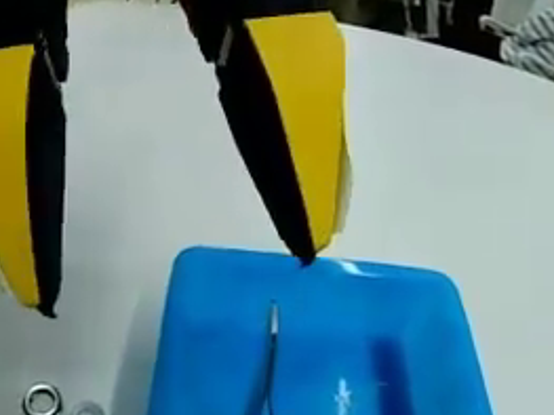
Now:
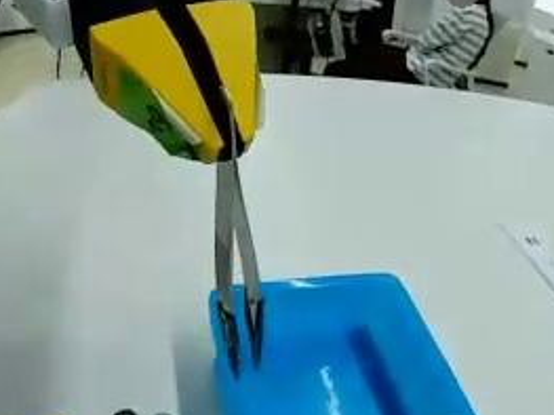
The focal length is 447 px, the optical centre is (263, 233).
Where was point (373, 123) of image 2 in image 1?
[457, 94]
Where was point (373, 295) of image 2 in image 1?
[417, 299]
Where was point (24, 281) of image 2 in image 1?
out of view
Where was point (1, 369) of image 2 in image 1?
out of view
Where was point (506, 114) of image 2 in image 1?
out of view
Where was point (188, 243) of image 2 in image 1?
[198, 189]
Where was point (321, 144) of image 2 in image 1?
[391, 104]
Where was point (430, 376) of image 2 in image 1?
out of view
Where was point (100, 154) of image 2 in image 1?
[131, 78]
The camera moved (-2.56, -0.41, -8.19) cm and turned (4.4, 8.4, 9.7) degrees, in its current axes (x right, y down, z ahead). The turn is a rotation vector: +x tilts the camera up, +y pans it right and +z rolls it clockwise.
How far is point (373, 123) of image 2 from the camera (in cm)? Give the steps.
In image 1: (457, 94)
Lens distortion: too large to triangulate
Estimated depth ≈ 62.0 cm
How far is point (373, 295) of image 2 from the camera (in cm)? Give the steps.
In image 1: (417, 299)
Lens distortion: too large to triangulate
Estimated depth ≈ 28.1 cm
